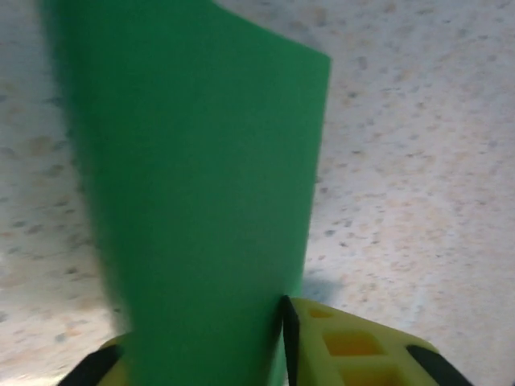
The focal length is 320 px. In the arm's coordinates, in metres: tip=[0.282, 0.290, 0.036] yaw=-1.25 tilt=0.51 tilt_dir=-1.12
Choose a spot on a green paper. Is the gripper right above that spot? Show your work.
Green paper: pixel (195, 108)
Where the gripper would land: (248, 294)
Offset right in the picture ≈ -0.011 m
Offset up in the picture ≈ 0.058 m
Picture right, in the arm's axes = (cos(yaw), sin(yaw)) = (cos(-1.25), sin(-1.25)) = (0.315, -0.949)
Picture up, in the arm's axes = (-sin(yaw), cos(yaw)) = (0.949, 0.315)
Move = offset right * picture right + offset up * picture up = -0.011 * (0.315, -0.949) + 0.058 * (0.949, 0.315) = (0.052, 0.029) m
Target = tip + move = (0.282, 0.290) + (0.052, 0.029) = (0.334, 0.319) m
Length of the move = sqrt(0.052^2 + 0.029^2) = 0.060 m
Lined up (within 0.02 m)? 0.060 >= 0.02, so no
